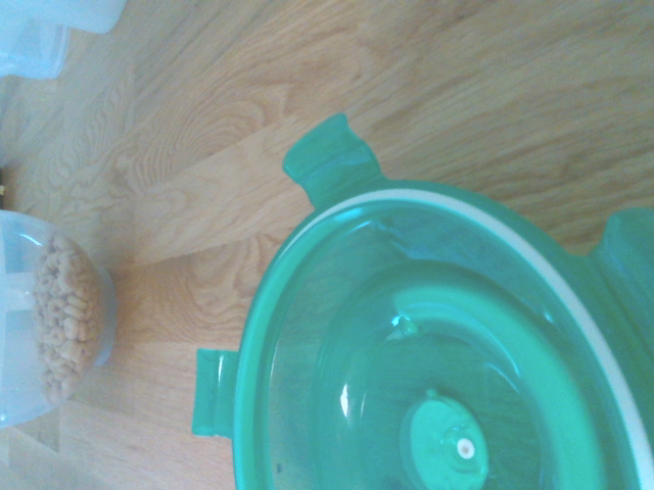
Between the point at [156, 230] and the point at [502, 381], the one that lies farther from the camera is the point at [156, 230].
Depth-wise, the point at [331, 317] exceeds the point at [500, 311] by 0.059 meters.
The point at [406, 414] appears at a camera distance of 0.201 meters.
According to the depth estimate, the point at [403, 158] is 0.214 meters from the camera.
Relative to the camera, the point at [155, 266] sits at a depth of 0.391 meters.
